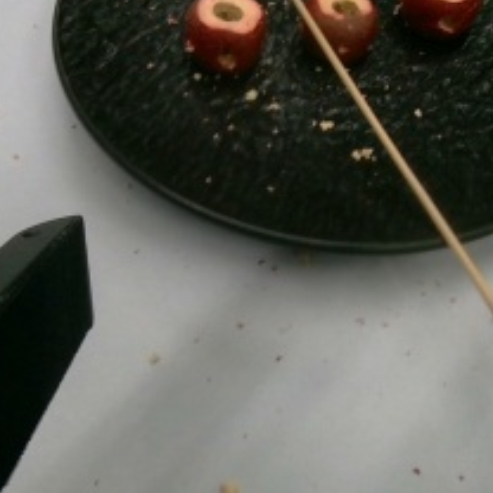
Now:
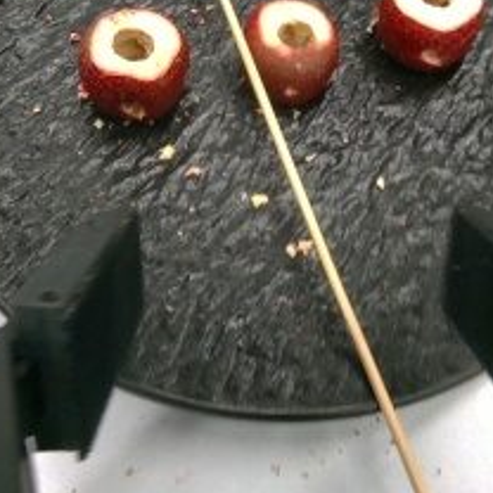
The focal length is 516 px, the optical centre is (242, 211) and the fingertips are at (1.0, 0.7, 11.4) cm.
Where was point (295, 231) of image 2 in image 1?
[357, 145]
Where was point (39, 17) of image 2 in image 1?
[145, 8]
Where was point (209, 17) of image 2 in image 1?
[271, 10]
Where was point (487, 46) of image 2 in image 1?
[485, 24]
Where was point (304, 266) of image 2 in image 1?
[367, 166]
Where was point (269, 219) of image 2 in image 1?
[334, 138]
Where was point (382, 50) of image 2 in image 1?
[406, 28]
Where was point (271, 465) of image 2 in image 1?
[356, 317]
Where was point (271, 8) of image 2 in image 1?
out of view
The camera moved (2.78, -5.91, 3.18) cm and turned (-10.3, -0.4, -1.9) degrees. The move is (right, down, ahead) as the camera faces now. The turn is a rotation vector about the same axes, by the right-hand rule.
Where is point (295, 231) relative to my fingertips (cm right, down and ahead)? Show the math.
In image 1: (357, 145)
Lens distortion: small
With the camera's turn undone = (357, 145) rotated by (10.3, 0.4, 1.9) degrees = (369, 51)
Parallax in y = 51 − 231 = -180 px
Pixels from centre = 51 − 211 = -160 px
Depth = (focal length × move down − pixels from centre × move ahead) ÷ parallax = (516 × (-5.91) − (-160) × 3.18) ÷ (-180) = (-3049.56 − (-508.8)) ÷ (-180) = -2540.76 ÷ (-180) = 14.1 cm
Right of the camera = (x − centre x) × depth ÷ focal length = (295 − 242) × 14.1 ÷ 516 = 1.4 cm
Down from the camera = (y − centre y) × depth ÷ focal length = (231 − 211) × 14.1 ÷ 516 = 0.5 cm
From the fingertips = (right, down, depth) − fingertips = (1.4, 0.5, 14.1) − (1.0, 0.7, 11.4) = (0.4, -0.2, 2.7) cm
Would closing now pinch that exact spot? no
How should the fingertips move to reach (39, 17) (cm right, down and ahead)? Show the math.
In image 1: (145, 8)
Lens distortion: small
With the camera's turn undone = (145, 8) rotated by (10.3, 0.4, 1.9) degrees = (149, -112)
Parallax in y = -112 − 17 = -129 px
Pixels from centre = -112 − 211 = -323 px
Depth = (focal length × move down − pixels from centre × move ahead) ÷ parallax = (516 × (-5.91) − (-323) × 3.18) ÷ (-129) = (-3049.56 − (-1027.14)) ÷ (-129) = -2022.42 ÷ (-129) = 15.7 cm
Right of the camera = (x − centre x) × depth ÷ focal length = (39 − 242) × 15.7 ÷ 516 = -6.2 cm
Down from the camera = (y − centre y) × depth ÷ focal length = (17 − 211) × 15.7 ÷ 516 = -5.9 cm
From the fingertips = (right, down, depth) − fingertips = (-6.2, -5.9, 15.7) − (1.0, 0.7, 11.4) = (-7.2, -6.6, 4.3) cm
Would closing now pinch that exact spot? no
